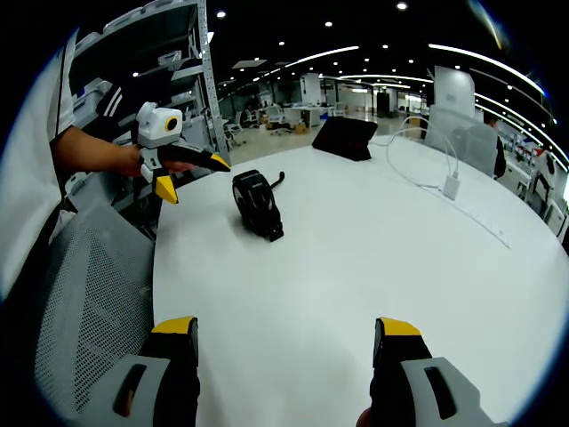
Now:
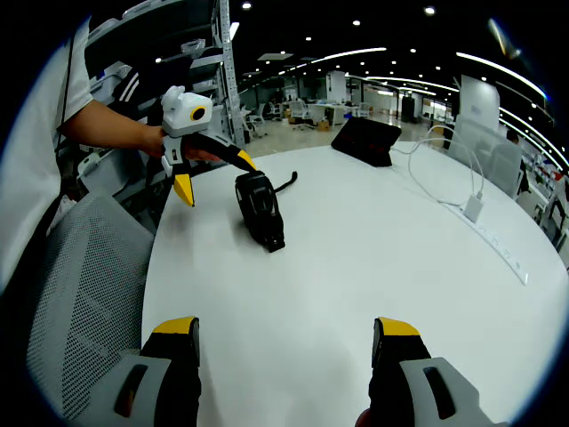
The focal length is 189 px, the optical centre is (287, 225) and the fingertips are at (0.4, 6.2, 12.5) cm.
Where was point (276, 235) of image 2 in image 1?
[275, 226]
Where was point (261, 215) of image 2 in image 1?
[260, 209]
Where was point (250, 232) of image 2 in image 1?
[248, 227]
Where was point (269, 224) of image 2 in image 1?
[267, 217]
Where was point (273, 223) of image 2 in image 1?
[271, 216]
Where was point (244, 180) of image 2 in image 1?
[241, 179]
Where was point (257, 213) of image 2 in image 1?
[257, 207]
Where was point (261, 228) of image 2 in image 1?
[261, 219]
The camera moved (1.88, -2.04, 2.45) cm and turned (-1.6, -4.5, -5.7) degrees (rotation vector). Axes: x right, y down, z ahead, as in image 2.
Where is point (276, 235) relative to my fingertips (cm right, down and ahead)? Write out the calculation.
In image 1: (275, 226)
Lens distortion: small
With the camera's turn undone = (275, 226) rotated by (1.6, 4.5, 5.7) degrees = (290, 220)
Shift in y = 220 − 235 = -15 px
Pixels from centre = 220 − 225 = -5 px
Depth = (focal length × move down − pixels from centre × move ahead) ÷ shift = (189 × (-2.04) − (-5) × 2.45) ÷ (-15) = (-385.56 − (-12.25)) ÷ (-15) = -373.31 ÷ (-15) = 24.9 cm
Right of the camera = (x − centre x) × depth ÷ focal length = (276 − 287) × 24.9 ÷ 189 = -1.4 cm
Down from the camera = (y − centre y) × depth ÷ focal length = (235 − 225) × 24.9 ÷ 189 = 1.3 cm
Offset = (right, down, depth) − fingertips = (-1.4, 1.3, 24.9) − (0.4, 6.2, 12.5) = (-1.8, -4.9, 12.4) cm
Between the fingers? no
